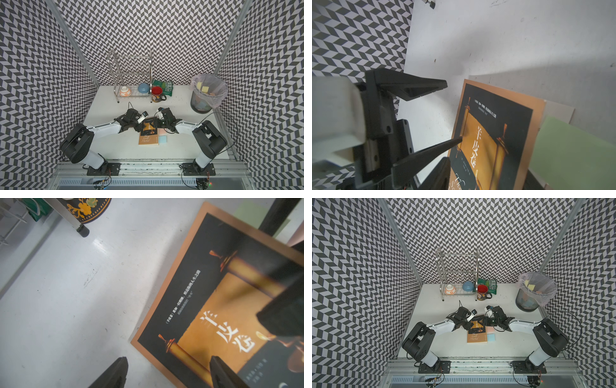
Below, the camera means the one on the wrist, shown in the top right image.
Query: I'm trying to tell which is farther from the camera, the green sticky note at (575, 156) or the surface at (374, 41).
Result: the surface at (374, 41)
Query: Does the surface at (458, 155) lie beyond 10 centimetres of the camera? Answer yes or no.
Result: yes
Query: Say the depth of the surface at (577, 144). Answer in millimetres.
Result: approximately 90 millimetres
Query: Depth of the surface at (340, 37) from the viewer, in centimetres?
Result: approximately 39.7 centimetres
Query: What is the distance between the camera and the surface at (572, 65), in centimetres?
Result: approximately 10.0 centimetres
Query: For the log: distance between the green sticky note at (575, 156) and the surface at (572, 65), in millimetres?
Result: approximately 76 millimetres
